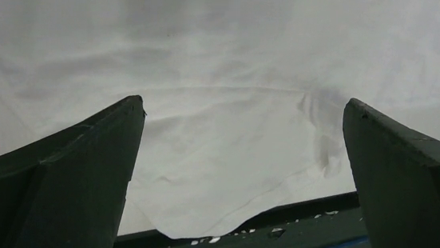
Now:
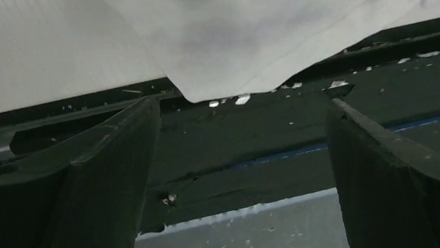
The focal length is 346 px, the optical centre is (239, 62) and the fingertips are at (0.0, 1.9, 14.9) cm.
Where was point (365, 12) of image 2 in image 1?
[293, 180]
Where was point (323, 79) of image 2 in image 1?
[268, 227]
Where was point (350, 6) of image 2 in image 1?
[283, 176]
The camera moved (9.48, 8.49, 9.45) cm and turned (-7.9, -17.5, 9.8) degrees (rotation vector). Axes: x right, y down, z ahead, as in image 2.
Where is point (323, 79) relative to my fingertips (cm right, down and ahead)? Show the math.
Same point in image 1: (268, 227)
Lens distortion: small
With the camera's turn undone = (268, 227) rotated by (7.9, 17.5, -9.8) degrees = (401, 166)
Disparity in y = 166 − 79 = 87 px
Pixels from centre = 166 − 62 = 104 px
Depth = (focal length × move down − pixels from centre × move ahead) ÷ disparity = (346 × 8.49 − 104 × 9.45) ÷ 87 = (2937.54 − 982.8) ÷ 87 = 1954.74 ÷ 87 = 22.5 cm
Right of the camera = (x − centre x) × depth ÷ focal length = (323 − 239) × 22.5 ÷ 346 = 5.5 cm
Down from the camera = (y − centre y) × depth ÷ focal length = (79 − 62) × 22.5 ÷ 346 = 1.1 cm
Offset = (right, down, depth) − fingertips = (5.5, 1.1, 22.5) − (0.0, 1.9, 14.9) = (5.5, -0.8, 7.6) cm
Between the fingers? no
